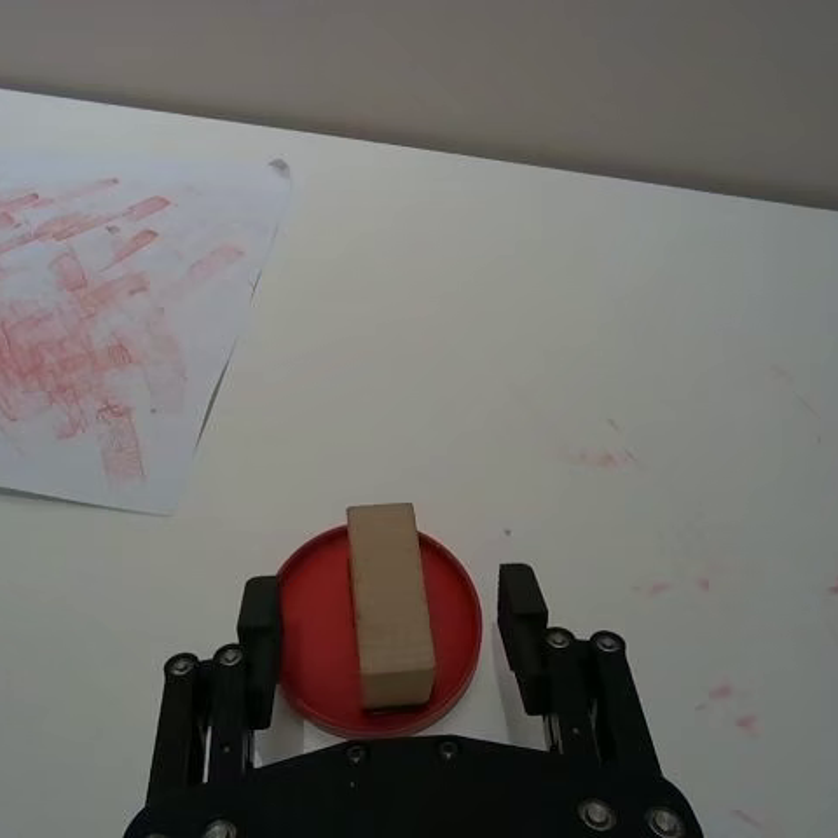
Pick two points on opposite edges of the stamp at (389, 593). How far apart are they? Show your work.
Physical span ≈ 5.0 cm
Endpoints: (380, 505), (402, 708)
Span in the image = √((402 − 380)² + (708 − 505)²) = 204 px
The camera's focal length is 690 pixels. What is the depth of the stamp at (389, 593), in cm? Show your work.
Distance from the camera = focal length × physical span / span in the image = 690 × 5.0 / 204 = 16.9 cm
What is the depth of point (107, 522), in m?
0.231
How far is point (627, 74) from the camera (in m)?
0.319
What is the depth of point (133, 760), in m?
0.185
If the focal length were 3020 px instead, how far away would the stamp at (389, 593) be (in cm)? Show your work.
Distance from the camera = focal length × physical span / span in the image = 3020 × 5.0 / 204 = 74.0 cm
